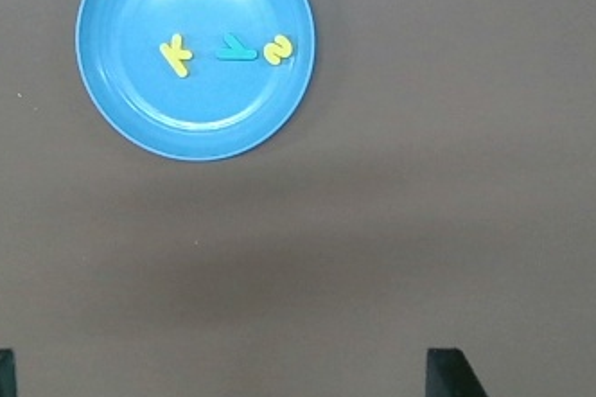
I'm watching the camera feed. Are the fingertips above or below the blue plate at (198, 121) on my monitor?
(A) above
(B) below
B

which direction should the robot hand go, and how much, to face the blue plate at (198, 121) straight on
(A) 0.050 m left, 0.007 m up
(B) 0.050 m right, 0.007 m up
A

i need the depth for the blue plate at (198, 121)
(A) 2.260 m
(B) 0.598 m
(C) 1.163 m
B

